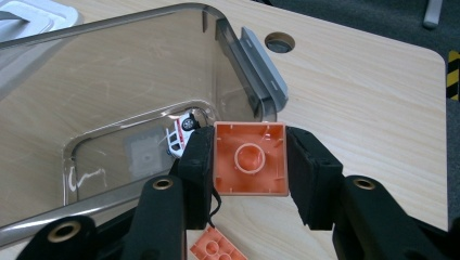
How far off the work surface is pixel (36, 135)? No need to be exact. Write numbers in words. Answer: two centimetres
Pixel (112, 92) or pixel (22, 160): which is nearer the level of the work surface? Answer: pixel (22, 160)
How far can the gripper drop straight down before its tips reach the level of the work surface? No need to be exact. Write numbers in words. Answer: seventeen centimetres
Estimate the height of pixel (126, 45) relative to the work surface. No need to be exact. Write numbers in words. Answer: ten centimetres
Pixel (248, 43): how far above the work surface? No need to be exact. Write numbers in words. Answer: twelve centimetres
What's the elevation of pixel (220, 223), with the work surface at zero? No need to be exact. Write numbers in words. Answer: zero centimetres
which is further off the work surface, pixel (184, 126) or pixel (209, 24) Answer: pixel (209, 24)
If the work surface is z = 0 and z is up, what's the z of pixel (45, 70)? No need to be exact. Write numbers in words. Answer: ten centimetres
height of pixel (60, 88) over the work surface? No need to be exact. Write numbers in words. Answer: seven centimetres
